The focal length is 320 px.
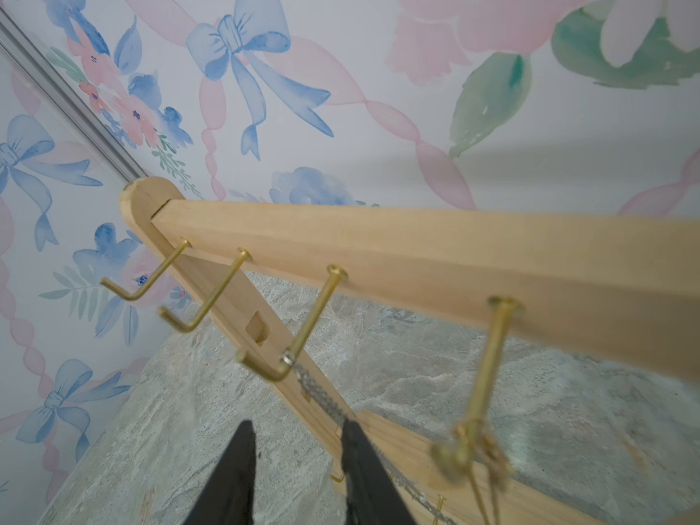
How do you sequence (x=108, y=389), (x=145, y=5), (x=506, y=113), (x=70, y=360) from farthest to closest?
1. (x=108, y=389)
2. (x=70, y=360)
3. (x=145, y=5)
4. (x=506, y=113)

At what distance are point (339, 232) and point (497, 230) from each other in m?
0.035

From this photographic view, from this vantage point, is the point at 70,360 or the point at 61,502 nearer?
the point at 61,502

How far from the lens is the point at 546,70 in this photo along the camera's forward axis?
245mm

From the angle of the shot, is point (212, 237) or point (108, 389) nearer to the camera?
point (212, 237)

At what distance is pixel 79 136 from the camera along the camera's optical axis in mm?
505

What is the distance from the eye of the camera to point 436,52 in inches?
10.14

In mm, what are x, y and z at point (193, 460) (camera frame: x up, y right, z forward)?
(-273, -234, 444)

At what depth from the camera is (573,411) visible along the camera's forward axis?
358 mm

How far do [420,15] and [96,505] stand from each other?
717 millimetres

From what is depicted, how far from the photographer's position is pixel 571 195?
311 mm

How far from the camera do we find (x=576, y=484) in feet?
1.063

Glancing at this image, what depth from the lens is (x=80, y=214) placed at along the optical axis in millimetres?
521

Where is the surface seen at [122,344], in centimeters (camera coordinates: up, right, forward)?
(-16.3, -48.7, 61.3)

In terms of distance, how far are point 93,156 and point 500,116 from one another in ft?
2.161

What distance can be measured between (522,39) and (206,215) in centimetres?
24.6

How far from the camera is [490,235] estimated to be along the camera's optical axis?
0.067 meters

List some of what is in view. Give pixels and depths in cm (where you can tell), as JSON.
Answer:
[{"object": "hanging silver necklace", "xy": [314, 388]}, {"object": "gold necklace", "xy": [472, 443]}, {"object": "jewelry display stand", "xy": [458, 247], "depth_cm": 6.8}]
